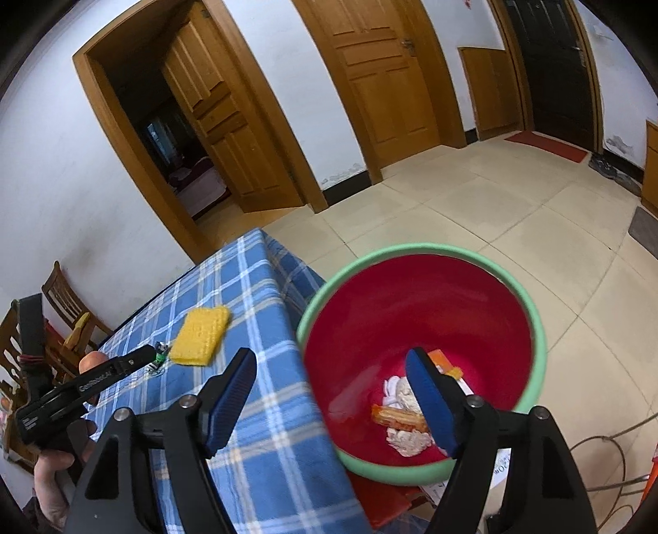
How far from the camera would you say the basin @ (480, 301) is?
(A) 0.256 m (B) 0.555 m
A
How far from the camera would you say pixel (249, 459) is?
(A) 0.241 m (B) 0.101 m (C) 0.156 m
C
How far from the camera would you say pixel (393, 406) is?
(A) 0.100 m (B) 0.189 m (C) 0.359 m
C
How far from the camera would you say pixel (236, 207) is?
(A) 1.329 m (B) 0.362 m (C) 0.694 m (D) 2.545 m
D
